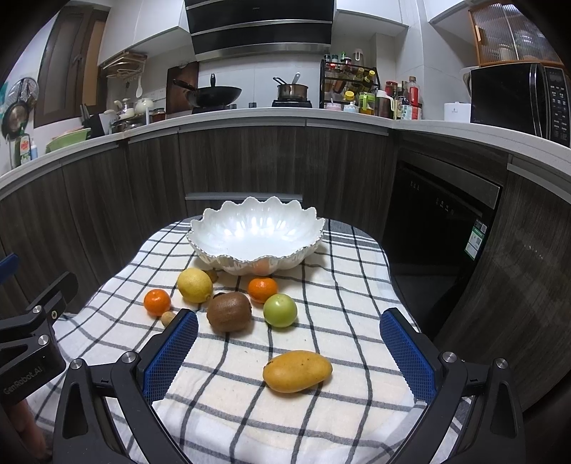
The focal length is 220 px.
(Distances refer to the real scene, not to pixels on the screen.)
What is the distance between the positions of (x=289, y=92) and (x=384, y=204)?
30.03 inches

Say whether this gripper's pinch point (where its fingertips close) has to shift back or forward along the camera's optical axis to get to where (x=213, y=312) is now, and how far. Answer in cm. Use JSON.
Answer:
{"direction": "forward", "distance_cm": 13.9}

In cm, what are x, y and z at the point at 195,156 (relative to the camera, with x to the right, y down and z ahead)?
(-43.7, -41.6, 93.1)

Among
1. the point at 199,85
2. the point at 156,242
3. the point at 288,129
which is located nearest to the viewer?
the point at 156,242

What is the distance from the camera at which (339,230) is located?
1.872 ft

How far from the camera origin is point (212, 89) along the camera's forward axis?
2.974 ft

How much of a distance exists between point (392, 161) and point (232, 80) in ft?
3.951

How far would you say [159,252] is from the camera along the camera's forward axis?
459 mm

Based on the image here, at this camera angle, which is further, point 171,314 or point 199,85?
point 199,85

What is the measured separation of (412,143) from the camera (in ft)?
2.178

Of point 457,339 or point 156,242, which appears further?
point 156,242

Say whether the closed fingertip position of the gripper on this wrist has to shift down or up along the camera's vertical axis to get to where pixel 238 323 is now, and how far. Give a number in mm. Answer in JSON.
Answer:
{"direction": "down", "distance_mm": 67}

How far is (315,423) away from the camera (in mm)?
174

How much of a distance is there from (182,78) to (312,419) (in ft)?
6.286

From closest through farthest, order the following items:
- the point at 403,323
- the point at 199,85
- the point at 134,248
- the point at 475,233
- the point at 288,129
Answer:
1. the point at 403,323
2. the point at 475,233
3. the point at 288,129
4. the point at 134,248
5. the point at 199,85

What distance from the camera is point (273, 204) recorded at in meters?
0.565

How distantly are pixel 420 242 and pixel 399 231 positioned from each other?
0.183m

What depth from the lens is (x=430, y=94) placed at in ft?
2.297

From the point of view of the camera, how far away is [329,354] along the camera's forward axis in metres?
0.258

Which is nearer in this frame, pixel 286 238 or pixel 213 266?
pixel 213 266

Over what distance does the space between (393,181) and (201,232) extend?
86.9 centimetres

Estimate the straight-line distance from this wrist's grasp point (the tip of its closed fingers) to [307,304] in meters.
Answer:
0.222

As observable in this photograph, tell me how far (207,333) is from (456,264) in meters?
0.563

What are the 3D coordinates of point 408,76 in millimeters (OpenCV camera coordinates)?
(689, -945, 831)

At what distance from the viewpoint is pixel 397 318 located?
3.53 inches

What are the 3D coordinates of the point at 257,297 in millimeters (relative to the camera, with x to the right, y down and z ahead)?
(-44, 81, 322)

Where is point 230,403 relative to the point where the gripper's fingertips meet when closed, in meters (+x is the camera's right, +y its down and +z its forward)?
(-0.064, 0.140, 0.062)
